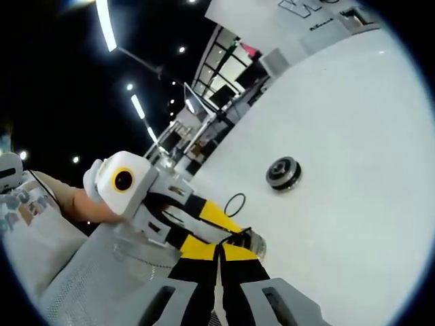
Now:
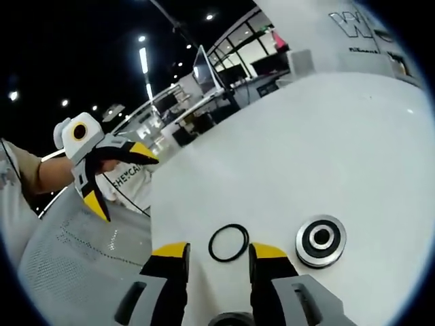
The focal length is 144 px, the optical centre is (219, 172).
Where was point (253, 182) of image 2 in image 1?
[246, 166]
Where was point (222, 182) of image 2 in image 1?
[227, 176]
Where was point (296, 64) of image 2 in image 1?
[273, 67]
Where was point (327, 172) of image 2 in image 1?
[289, 138]
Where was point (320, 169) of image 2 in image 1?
[285, 139]
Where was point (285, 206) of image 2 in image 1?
[265, 169]
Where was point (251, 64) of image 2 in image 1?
[236, 80]
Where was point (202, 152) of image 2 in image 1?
[212, 166]
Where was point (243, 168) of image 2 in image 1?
[239, 162]
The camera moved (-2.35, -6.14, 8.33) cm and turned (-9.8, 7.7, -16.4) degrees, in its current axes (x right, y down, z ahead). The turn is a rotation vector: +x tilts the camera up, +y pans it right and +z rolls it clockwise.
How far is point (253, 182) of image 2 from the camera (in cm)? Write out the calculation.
Match in image 1: (246, 166)
Lens distortion: small
With the camera's turn undone = (246, 166) rotated by (9.8, -7.7, 16.4) degrees = (231, 147)
Parallax in y = 147 - 182 = -35 px
Pixels from centre = 147 - 172 = -25 px
Depth = (focal length * move down - pixels from centre * move ahead) / parallax = (144 * (-6.14) - (-25) * 8.33) / (-35) = (-884.16 - (-208.25)) / (-35) = -675.91 / (-35) = 19.3 cm
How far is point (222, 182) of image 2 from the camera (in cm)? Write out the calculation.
Match in image 1: (227, 176)
Lens distortion: small
With the camera's turn undone = (227, 176) rotated by (9.8, -7.7, 16.4) degrees = (210, 151)
Parallax in y = 151 - 182 = -31 px
Pixels from centre = 151 - 172 = -21 px
Depth = (focal length * move down - pixels from centre * move ahead) / parallax = (144 * (-6.14) - (-21) * 8.33) / (-31) = (-884.16 - (-174.93)) / (-31) = -709.23 / (-31) = 22.9 cm
